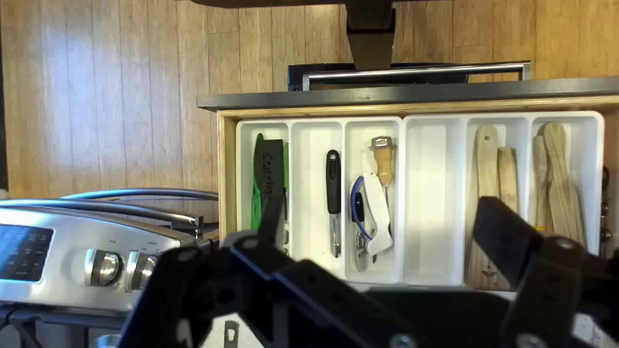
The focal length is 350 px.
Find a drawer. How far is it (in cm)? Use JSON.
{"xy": [411, 122], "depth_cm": 59.2}
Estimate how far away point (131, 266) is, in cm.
53.9
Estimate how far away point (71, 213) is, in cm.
59.3
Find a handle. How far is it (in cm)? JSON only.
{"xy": [334, 166], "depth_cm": 61.0}
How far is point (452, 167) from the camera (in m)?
0.584
